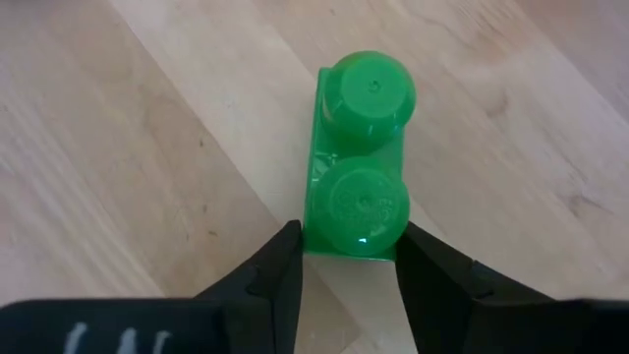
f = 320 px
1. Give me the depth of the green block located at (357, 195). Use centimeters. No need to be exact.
That's 9 centimeters.
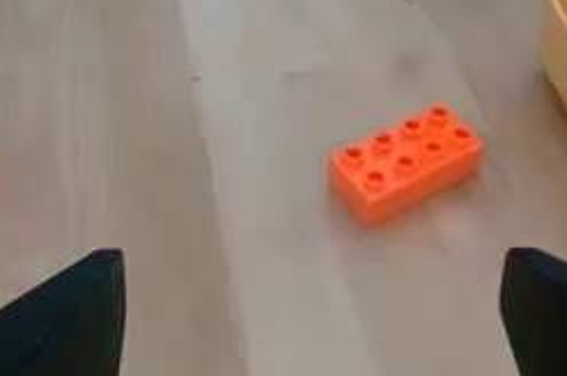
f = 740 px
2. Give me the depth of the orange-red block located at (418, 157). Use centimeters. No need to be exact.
That's 33 centimeters.
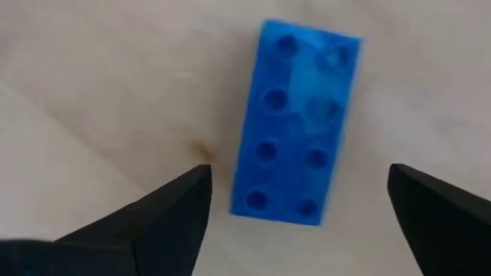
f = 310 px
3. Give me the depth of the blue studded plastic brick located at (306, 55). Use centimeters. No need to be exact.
That's 10 centimeters.
